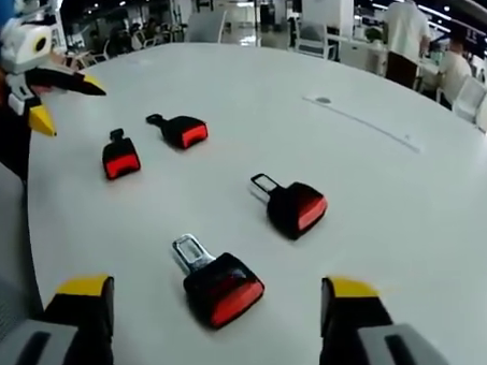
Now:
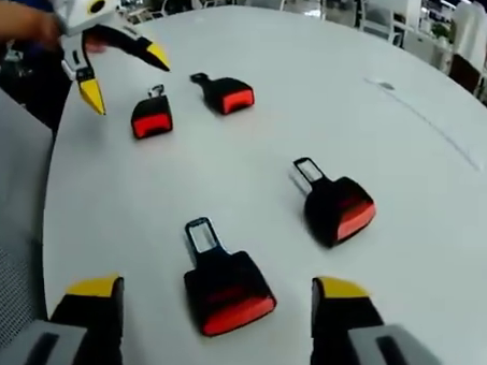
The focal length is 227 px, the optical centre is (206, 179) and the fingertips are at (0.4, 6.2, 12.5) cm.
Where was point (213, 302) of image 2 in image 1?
[215, 294]
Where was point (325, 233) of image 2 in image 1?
[288, 228]
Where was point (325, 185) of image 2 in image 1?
[280, 192]
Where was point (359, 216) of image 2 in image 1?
[314, 208]
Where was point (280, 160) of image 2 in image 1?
[238, 178]
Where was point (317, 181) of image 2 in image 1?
[273, 191]
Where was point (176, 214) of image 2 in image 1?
[159, 236]
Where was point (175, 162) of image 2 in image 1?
[148, 195]
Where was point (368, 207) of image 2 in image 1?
[320, 201]
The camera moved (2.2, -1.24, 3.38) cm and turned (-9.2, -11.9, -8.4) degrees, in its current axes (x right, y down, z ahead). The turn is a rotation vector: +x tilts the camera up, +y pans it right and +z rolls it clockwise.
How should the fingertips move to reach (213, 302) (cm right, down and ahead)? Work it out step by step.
In image 1: (215, 294)
Lens distortion: large, but it has little effect on this depth
Without the rotation = (215, 294) rotated by (9.2, 11.9, 8.4) degrees = (247, 257)
Shift in y = 257 - 302 = -45 px
Pixels from centre = 257 - 179 = 78 px
Depth = (focal length * move down - pixels from centre * move ahead) / shift = (227 * (-1.24) - 78 * 3.38) / (-45) = (-281.48 - 263.64) / (-45) = -545.12 / (-45) = 12.1 cm
Right of the camera: about 0.4 cm
Down from the camera: about 7.3 cm
Offset = (right, down, depth) - fingertips = (0.4, 7.3, 12.1) - (0.4, 6.2, 12.5) = (0.0, 1.1, -0.4) cm
If I closed now, would that point be between the fingertips? maybe
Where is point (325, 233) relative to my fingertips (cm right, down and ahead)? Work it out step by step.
In image 1: (288, 228)
Lens distortion: too large to triangulate
Depth by eye: about 15.0 cm
Right of the camera: about 8.9 cm
Down from the camera: about 4.0 cm
Offset = (right, down, depth) - fingertips = (8.9, 4.0, 15.0) - (0.4, 6.2, 12.5) = (8.5, -2.2, 2.5) cm
If I closed now, would that point be between the fingertips? no
